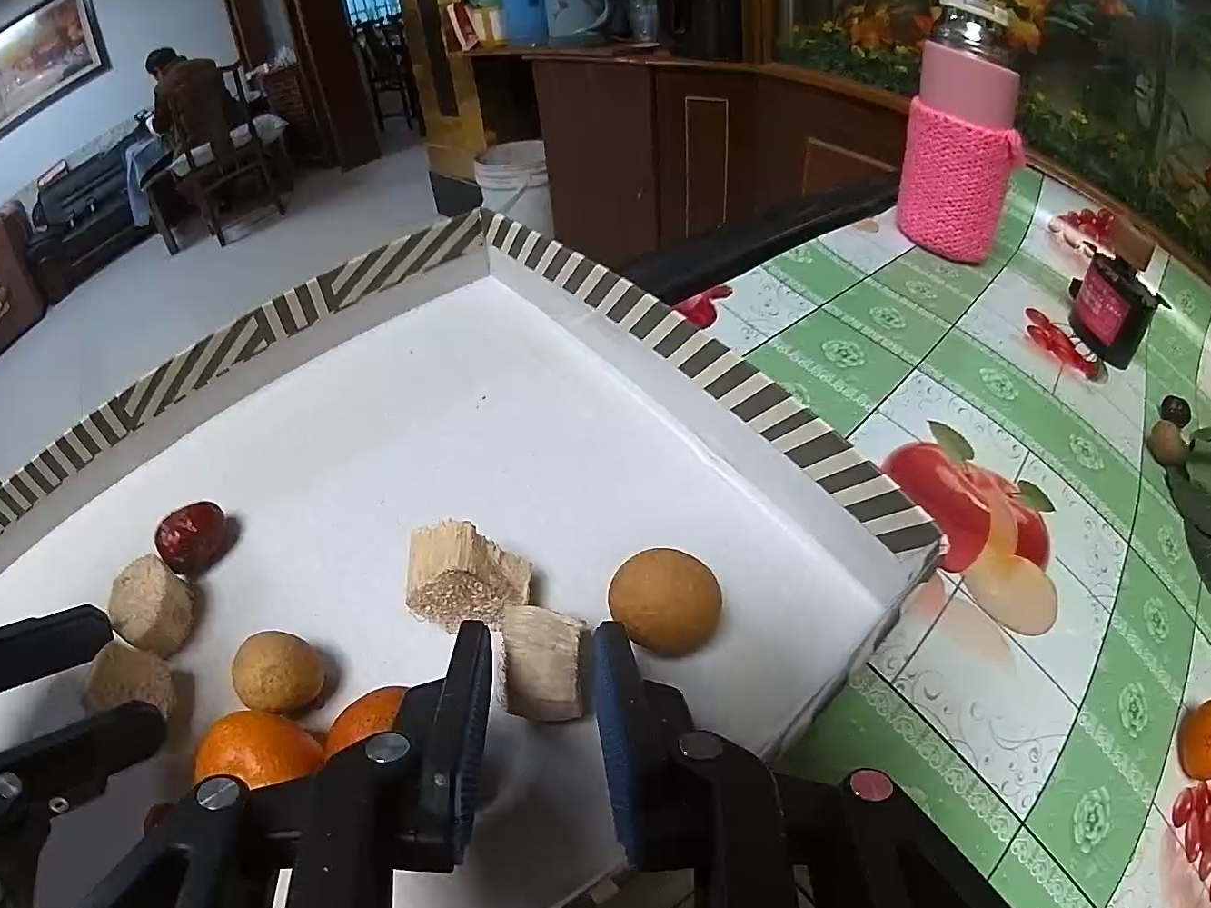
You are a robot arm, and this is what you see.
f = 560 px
the brown round fruit at (665, 597) grasp width = 3 cm
the brown round fruit at (665, 597) depth = 13 cm
distance the small dark red fruit at (191, 535) to the tray at (473, 372) = 12 cm
the tray distance to camera = 21 cm
range to the small dark red fruit at (191, 535) = 16 cm
